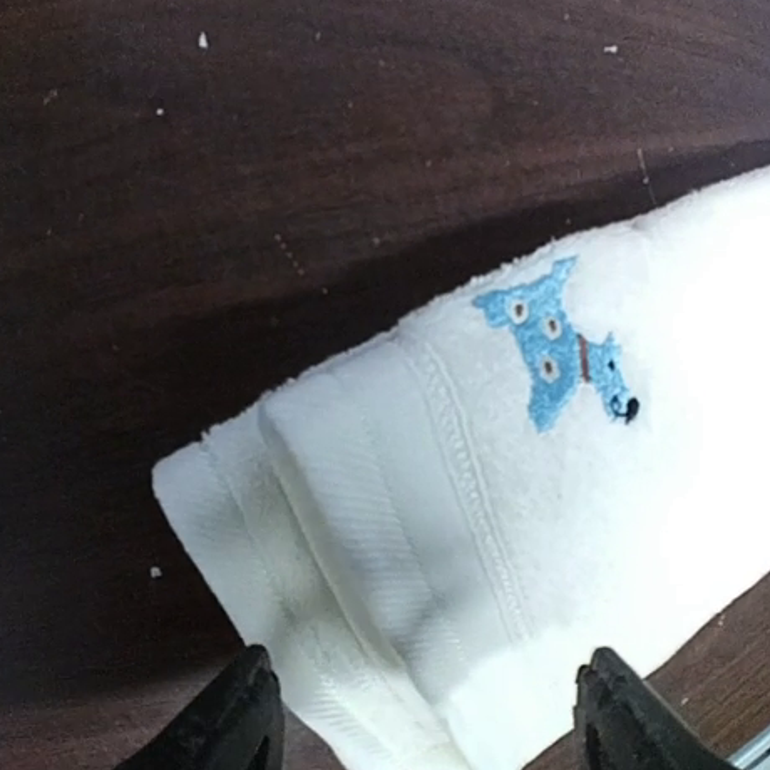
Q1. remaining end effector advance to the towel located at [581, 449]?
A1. Something like 0.04 meters.

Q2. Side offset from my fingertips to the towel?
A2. Close to 0.03 meters right.

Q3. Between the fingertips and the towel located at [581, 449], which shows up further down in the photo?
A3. In the photo, the fingertips appear further down.

